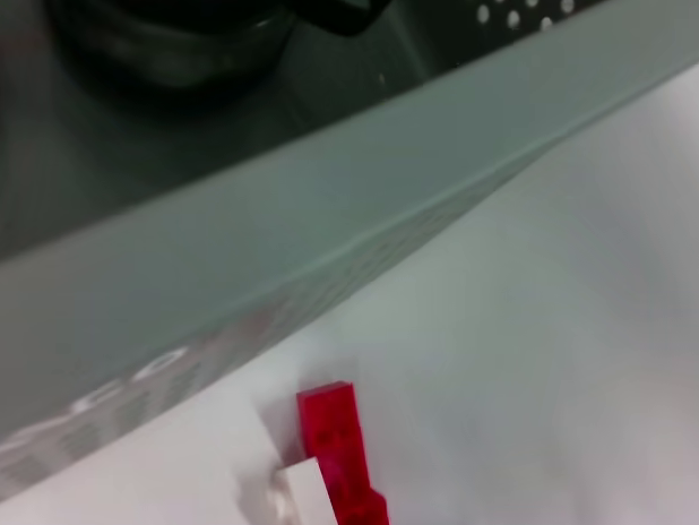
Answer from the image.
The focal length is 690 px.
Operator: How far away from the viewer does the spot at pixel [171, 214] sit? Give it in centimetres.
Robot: Around 5.2 cm.
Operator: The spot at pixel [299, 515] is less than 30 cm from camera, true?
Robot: Yes.
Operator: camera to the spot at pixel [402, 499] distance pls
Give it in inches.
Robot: Around 8.1 in.
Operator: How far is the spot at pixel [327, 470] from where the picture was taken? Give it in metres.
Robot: Around 0.196 m.
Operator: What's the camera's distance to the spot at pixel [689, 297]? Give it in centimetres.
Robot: Around 26.6 cm.
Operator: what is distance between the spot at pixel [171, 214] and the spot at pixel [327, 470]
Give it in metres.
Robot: Around 0.158 m.
